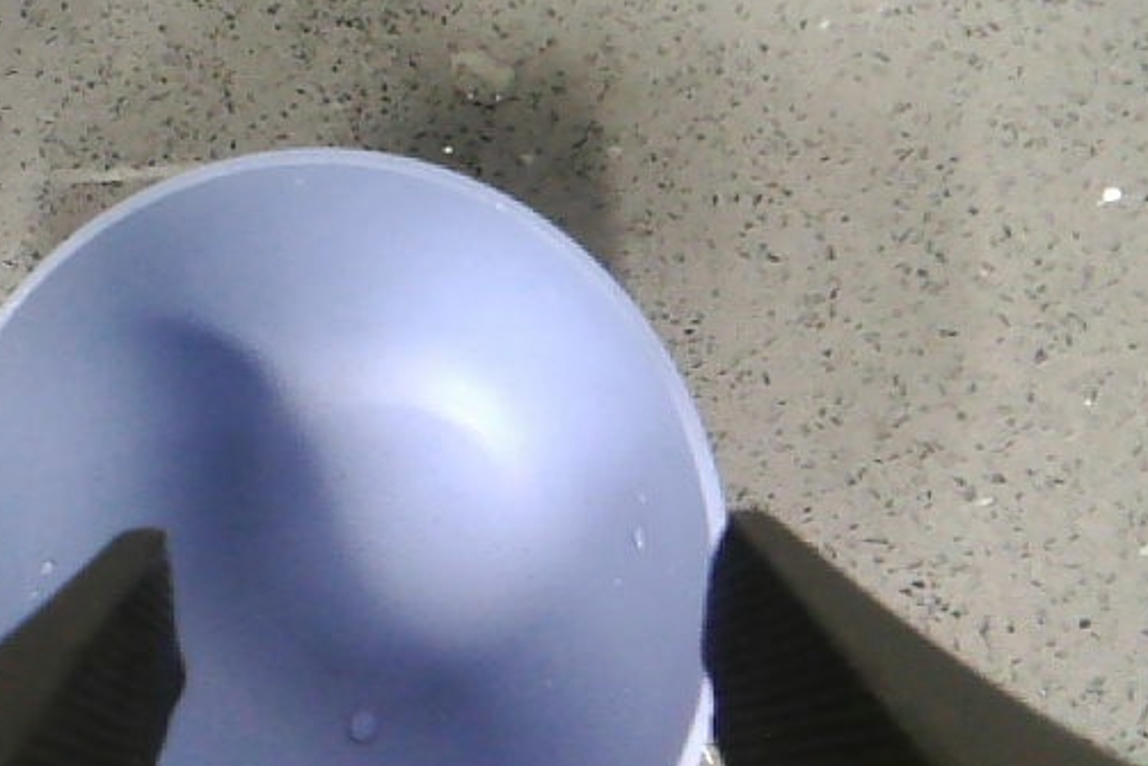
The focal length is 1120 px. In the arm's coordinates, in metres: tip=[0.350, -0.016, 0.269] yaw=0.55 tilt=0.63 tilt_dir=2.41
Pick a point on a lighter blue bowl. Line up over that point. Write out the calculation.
Lighter blue bowl: pixel (408, 437)
Going straight down, the gripper lands at: (573, 583)
Gap right in the image ≈ -0.038 m
Gap up in the image ≈ 0.033 m
Image right, in the arm's axes = (cos(yaw), sin(yaw)) = (cos(0.55), sin(0.55)) = (0.853, 0.523)
Image up, in the arm's axes = (-sin(yaw), cos(yaw)) = (-0.523, 0.853)
Move = gap right × image right + gap up × image up = -0.038 × (0.853, 0.523) + 0.033 × (-0.523, 0.853) = (-0.050, 0.008) m
New position = tip + move = (0.350, -0.016) + (-0.050, 0.008) = (0.300, -0.008) m
Length of the move = √((-0.050)² + 0.008²) = 0.051 m
Already lined up (within 0.02 m)? 0.051 ≥ 0.02, so no
